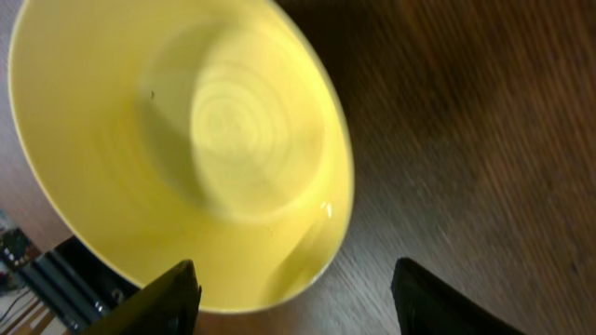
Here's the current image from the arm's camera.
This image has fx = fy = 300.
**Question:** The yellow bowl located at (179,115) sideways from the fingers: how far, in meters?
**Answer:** 0.055 meters to the left

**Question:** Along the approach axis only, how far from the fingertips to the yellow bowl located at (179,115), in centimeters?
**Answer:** Approx. 6.6 centimeters

